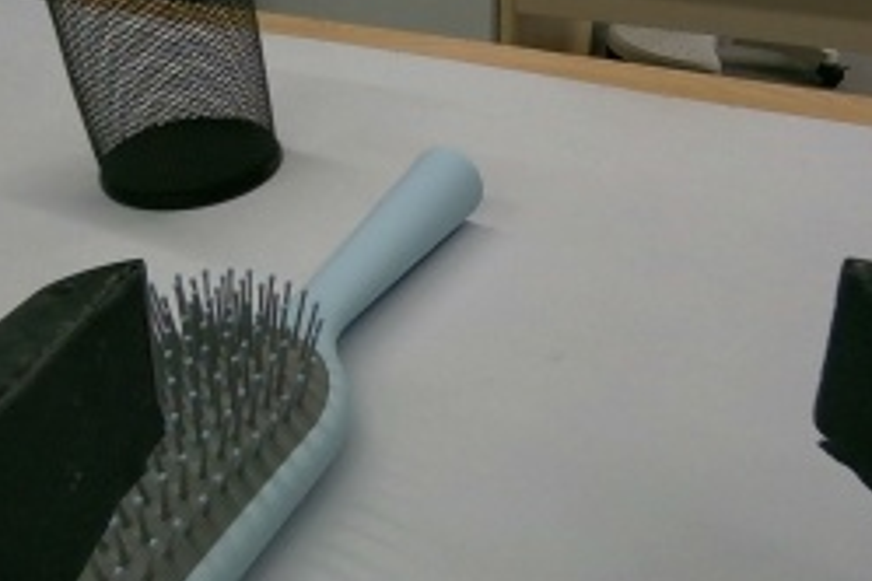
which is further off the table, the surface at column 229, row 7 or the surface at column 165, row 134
surface at column 229, row 7
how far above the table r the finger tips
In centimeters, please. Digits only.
9.2
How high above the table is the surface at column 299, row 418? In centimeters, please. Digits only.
1.8
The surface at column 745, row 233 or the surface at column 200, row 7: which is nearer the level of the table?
surface at column 745, row 233
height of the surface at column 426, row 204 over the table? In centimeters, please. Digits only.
2.1
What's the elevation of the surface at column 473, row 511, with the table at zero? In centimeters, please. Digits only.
0.0
